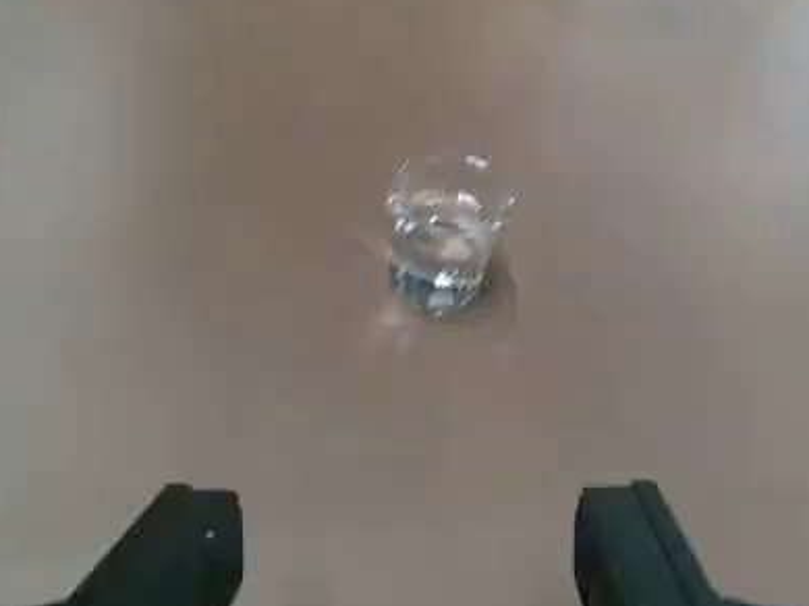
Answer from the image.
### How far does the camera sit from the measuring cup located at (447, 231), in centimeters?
It's about 36 cm away.

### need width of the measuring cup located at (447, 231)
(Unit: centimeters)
Maybe 6 cm.

